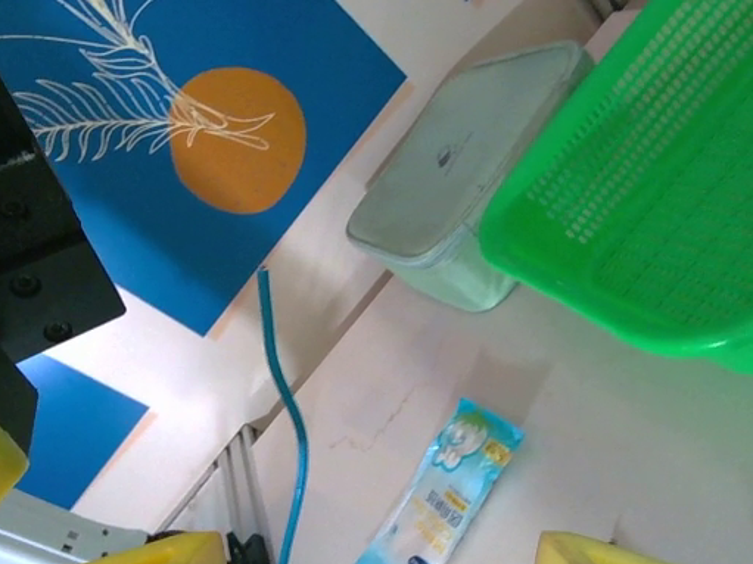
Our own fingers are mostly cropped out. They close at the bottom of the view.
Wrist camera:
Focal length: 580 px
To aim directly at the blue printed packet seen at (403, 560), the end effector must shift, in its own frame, down.
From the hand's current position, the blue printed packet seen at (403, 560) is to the right.
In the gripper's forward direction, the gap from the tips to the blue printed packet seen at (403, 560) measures 268 mm.
